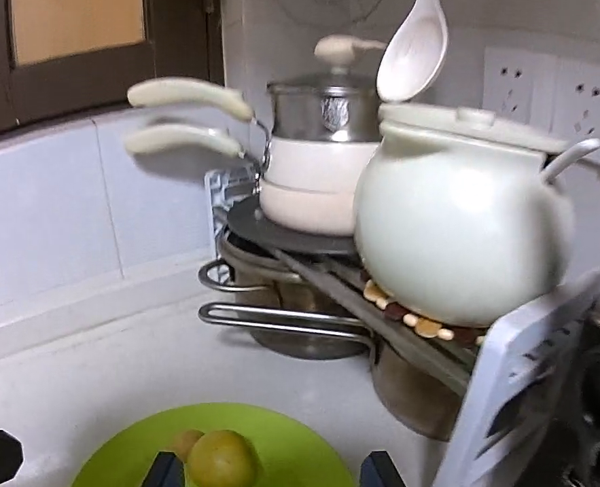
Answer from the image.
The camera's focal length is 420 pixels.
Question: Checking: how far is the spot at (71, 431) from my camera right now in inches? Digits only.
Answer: 12.4

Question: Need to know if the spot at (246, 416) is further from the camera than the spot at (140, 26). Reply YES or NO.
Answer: NO

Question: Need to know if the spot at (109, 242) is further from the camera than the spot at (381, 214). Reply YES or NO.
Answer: YES

